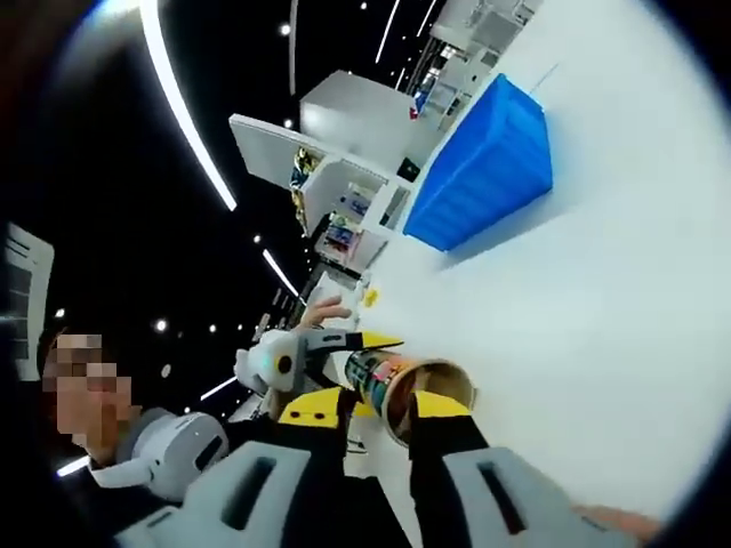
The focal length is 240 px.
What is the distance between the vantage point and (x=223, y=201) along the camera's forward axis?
91.87 inches

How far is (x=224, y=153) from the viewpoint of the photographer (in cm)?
224.9

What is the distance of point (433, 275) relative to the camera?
0.376 m

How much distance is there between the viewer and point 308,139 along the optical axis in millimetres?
1228

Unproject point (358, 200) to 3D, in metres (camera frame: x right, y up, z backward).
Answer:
(-0.126, 0.477, -1.492)

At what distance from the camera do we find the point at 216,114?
5.647 feet

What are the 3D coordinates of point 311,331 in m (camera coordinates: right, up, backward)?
(-0.089, -0.076, -0.307)

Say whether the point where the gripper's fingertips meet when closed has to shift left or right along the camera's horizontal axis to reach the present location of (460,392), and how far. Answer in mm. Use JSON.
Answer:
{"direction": "right", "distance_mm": 49}

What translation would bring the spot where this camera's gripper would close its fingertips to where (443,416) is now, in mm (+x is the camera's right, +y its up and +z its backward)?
(14, 0, 48)

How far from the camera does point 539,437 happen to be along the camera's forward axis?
0.084 meters

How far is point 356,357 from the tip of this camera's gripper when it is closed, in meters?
0.172

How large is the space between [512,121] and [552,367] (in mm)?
200

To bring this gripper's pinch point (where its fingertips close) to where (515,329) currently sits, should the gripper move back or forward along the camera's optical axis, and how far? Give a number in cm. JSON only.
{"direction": "forward", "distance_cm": 2.4}

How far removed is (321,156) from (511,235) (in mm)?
1330

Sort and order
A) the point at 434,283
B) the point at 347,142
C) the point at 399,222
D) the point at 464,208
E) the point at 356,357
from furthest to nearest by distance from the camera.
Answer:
1. the point at 347,142
2. the point at 399,222
3. the point at 434,283
4. the point at 356,357
5. the point at 464,208

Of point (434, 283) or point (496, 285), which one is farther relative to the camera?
point (434, 283)

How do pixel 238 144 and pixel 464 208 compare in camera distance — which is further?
pixel 238 144

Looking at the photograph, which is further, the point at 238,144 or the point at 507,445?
the point at 238,144

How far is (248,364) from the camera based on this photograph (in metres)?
0.252

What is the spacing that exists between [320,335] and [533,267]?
0.257 meters

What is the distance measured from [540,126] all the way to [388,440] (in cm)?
40.3

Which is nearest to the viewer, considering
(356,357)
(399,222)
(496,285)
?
(496,285)

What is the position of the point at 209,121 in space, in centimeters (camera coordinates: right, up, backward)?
(-179.4, 163.5, -170.1)

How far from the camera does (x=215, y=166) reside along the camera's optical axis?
1.827 m

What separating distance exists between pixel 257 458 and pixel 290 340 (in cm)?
24.5

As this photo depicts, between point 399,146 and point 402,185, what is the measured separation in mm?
1791

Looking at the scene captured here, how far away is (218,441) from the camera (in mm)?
207
